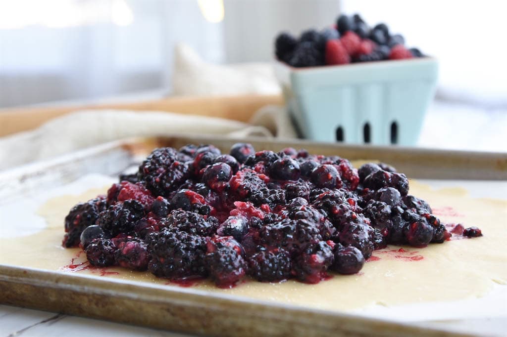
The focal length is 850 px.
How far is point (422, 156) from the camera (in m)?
0.540
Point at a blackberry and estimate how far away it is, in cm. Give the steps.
Location: (290, 234)
Edge pixels: (259, 235), (320, 233)
Apparent size = sqrt((320 - 259)**2 + (235 - 233)**2) = 61 px
Physical size ~ 2.6 cm
Distance from the camera = focal length * physical size / apparent size = 850 * 2.6 / 61 = 36.2 cm
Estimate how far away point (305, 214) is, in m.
0.376
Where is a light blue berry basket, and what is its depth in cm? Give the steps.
Location: (360, 100)
Edge pixels: (286, 101), (431, 98)
Apparent size = sqrt((431 - 286)**2 + (101 - 98)**2) = 145 px
Physical size ~ 10.9 cm
Distance from the camera = focal length * physical size / apparent size = 850 * 10.9 / 145 = 63.9 cm
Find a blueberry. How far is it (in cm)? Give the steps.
Location: (234, 227)
Edge pixels: (216, 231), (248, 225)
Apparent size = sqrt((248 - 216)**2 + (231 - 225)**2) = 33 px
Physical size ~ 1.4 cm
Distance from the camera = focal length * physical size / apparent size = 850 * 1.4 / 33 = 36.1 cm
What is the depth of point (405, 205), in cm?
42.0
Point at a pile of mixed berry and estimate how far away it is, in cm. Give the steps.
Location: (249, 216)
Edge pixels: (66, 219), (474, 228)
Apparent size = sqrt((474 - 66)**2 + (228 - 219)**2) = 408 px
Physical size ~ 19.3 cm
Distance from the camera = focal length * physical size / apparent size = 850 * 19.3 / 408 = 40.2 cm
